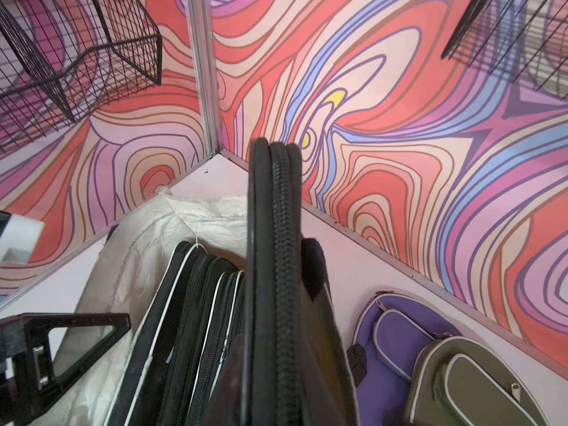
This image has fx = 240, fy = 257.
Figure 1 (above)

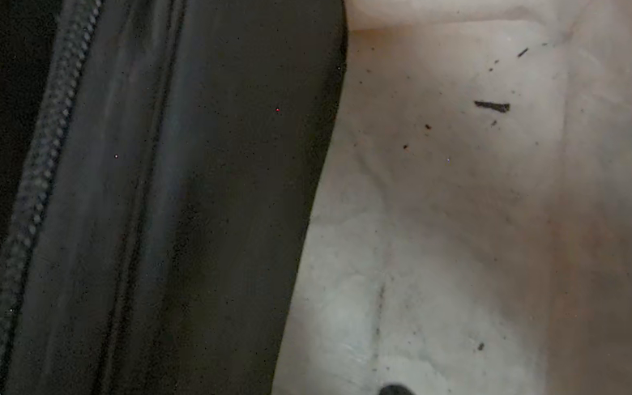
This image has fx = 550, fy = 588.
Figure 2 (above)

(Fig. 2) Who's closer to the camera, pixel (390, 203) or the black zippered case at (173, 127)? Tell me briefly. The black zippered case at (173, 127) is nearer.
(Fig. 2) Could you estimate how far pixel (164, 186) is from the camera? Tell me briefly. 10.2 cm.
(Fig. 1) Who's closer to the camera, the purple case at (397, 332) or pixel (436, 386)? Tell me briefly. Pixel (436, 386), it seems.
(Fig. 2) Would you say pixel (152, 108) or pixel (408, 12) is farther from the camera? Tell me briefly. Pixel (408, 12) is farther.
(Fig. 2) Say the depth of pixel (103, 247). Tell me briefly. 9.0 cm, roughly.
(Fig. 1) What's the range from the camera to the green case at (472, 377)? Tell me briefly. Estimated at 35.9 cm.
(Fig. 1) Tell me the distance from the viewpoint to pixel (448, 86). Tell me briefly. 33.1 cm, roughly.
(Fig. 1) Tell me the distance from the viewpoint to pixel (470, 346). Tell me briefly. Looks like 38.8 cm.
